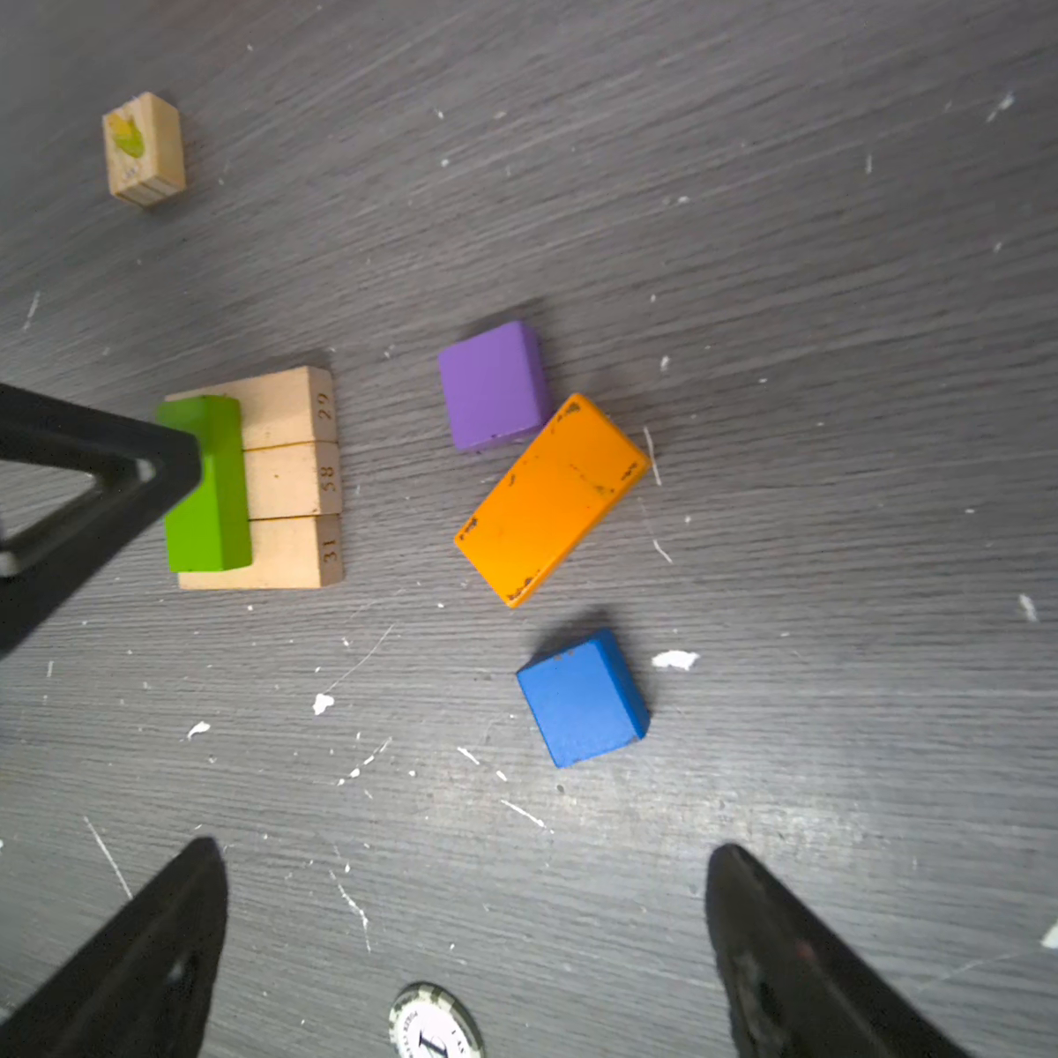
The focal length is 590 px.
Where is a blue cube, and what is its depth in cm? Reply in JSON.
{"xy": [580, 689], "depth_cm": 17.4}
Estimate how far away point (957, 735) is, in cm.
14.8
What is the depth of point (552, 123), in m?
0.180
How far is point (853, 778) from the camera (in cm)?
15.9
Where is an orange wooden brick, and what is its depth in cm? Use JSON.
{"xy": [580, 465], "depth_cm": 17.1}
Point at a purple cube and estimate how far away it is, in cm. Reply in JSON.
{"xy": [492, 368], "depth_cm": 17.9}
